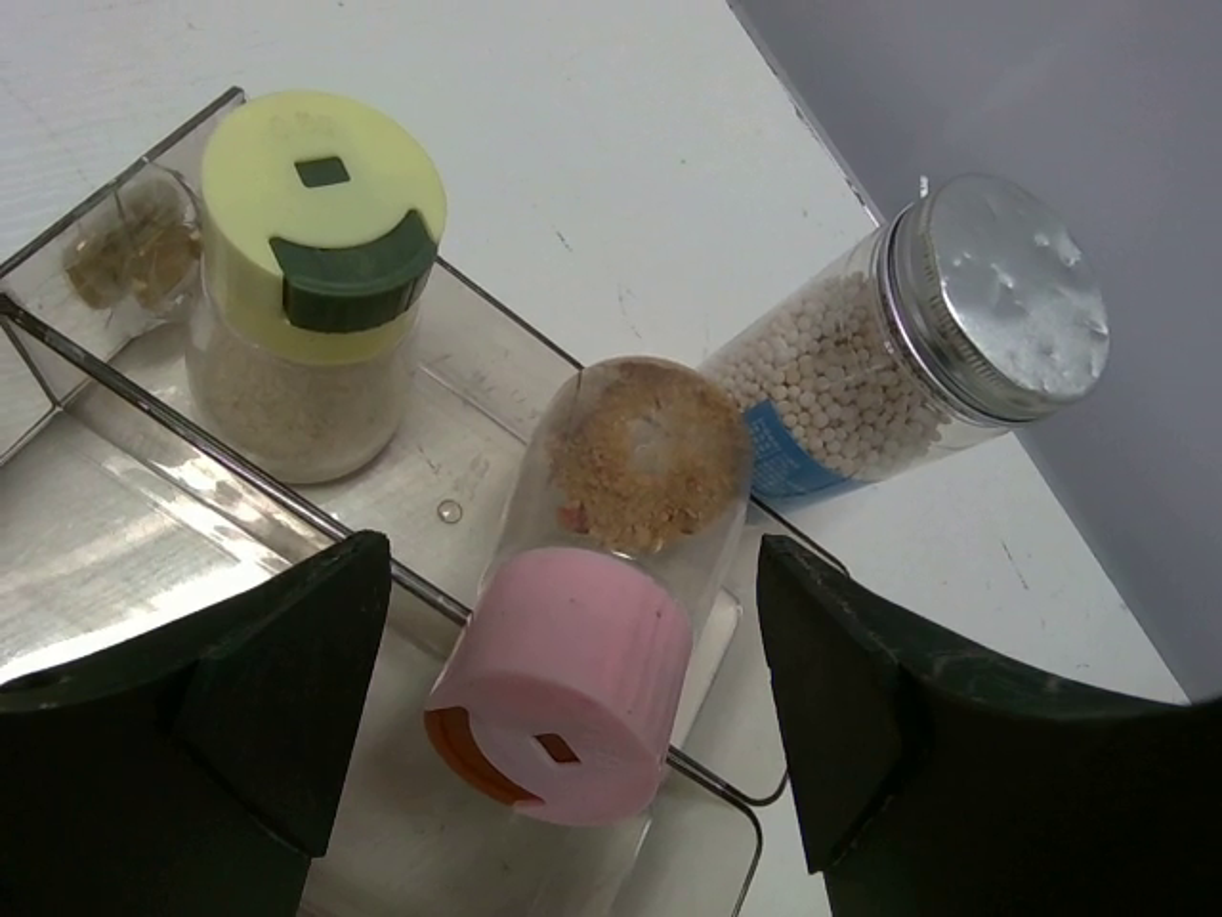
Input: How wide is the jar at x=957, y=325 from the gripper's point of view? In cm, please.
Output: 5.5 cm
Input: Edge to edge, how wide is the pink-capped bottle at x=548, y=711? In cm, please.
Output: 4.9 cm
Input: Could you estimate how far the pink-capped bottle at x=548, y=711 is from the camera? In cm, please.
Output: The camera is 13.3 cm from the pink-capped bottle at x=548, y=711.
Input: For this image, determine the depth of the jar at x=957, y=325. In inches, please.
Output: About 6.0 in.
